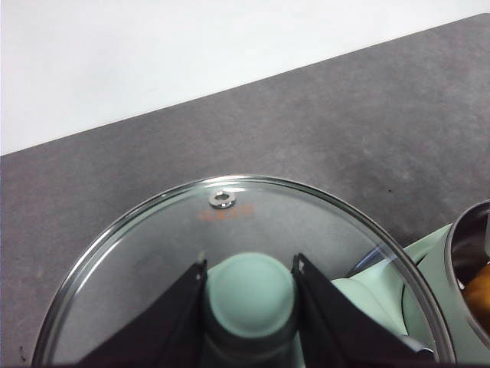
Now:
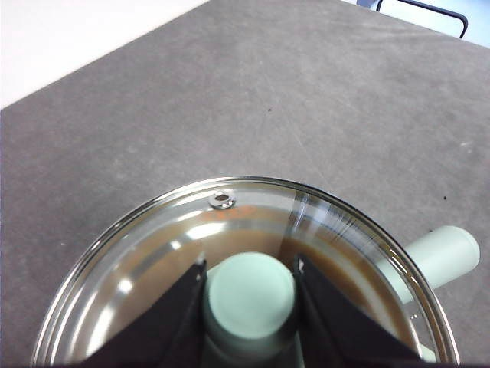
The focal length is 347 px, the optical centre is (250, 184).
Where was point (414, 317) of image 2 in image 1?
moved
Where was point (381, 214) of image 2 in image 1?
out of view
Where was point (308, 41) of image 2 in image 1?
out of view
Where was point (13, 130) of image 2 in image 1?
[287, 93]
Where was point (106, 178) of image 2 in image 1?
[357, 150]
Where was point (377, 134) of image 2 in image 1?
out of view
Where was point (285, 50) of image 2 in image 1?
out of view
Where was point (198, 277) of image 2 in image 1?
on the gripper
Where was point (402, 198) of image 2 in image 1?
out of view
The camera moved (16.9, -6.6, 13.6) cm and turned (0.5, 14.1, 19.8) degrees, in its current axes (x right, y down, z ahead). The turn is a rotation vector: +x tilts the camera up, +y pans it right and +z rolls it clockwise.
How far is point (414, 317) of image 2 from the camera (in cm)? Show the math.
Same point in image 1: it moved, so can't triangulate
Estimated depth ≈ 14.5 cm
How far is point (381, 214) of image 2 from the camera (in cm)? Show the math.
Same point in image 1: out of view, so can't triangulate
Estimated depth ≈ 37.7 cm
